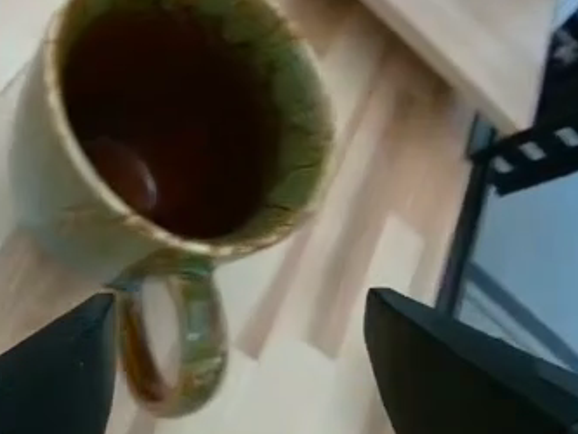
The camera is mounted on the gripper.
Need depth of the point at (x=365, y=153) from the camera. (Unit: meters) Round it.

0.38

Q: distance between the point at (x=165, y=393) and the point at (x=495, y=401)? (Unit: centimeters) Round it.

12

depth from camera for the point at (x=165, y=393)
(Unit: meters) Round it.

0.17

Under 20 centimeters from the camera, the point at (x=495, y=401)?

Yes.

